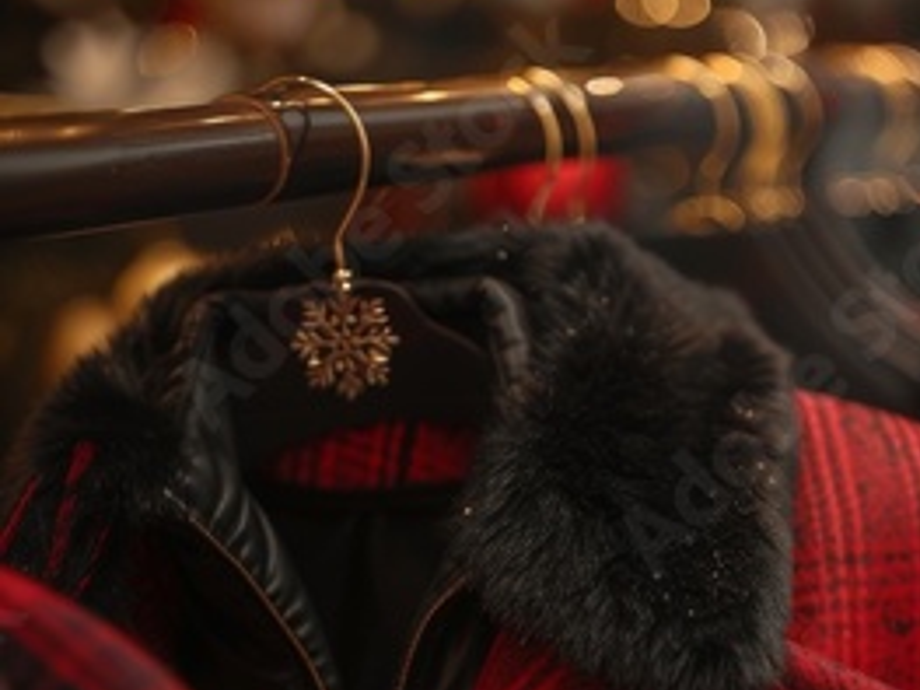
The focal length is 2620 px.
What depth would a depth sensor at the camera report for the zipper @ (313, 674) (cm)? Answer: 102.1
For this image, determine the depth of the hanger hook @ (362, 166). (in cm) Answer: 96.2
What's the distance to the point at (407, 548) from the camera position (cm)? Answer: 110.2
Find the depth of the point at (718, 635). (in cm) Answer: 92.5
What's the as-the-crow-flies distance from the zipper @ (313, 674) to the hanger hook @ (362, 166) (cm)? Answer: 19.7
